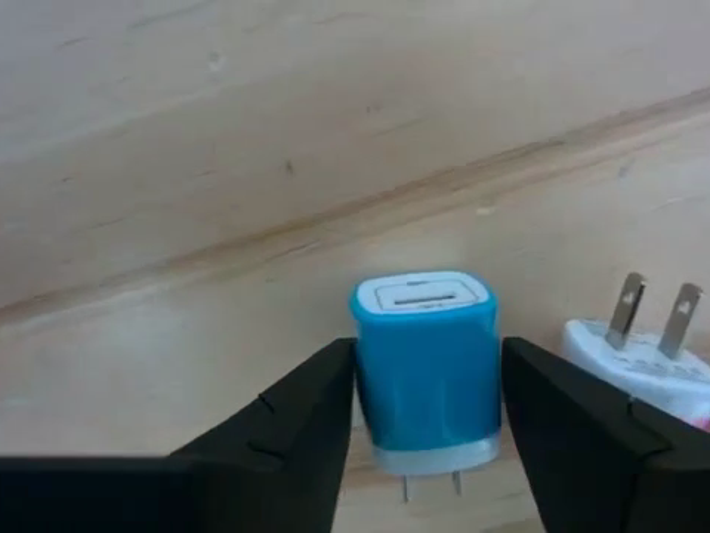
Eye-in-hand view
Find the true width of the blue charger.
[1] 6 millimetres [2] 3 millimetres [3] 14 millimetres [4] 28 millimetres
[4] 28 millimetres
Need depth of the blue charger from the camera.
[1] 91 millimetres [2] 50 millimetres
[1] 91 millimetres
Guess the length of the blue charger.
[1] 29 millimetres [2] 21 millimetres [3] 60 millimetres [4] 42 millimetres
[4] 42 millimetres
